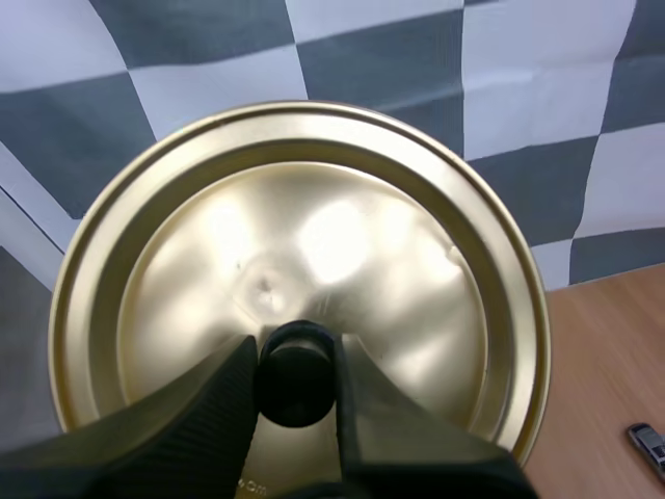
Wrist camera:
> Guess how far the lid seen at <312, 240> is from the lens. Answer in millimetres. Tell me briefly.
Somewhere near 149mm.
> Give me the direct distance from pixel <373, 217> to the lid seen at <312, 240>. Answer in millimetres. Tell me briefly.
Just about 24mm.
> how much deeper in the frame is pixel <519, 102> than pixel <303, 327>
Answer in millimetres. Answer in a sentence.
It's 298mm farther away.
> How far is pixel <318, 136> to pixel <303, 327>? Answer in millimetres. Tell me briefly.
Around 67mm, point to point.
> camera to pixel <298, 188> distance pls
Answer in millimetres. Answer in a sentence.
The camera is 150mm from pixel <298, 188>.
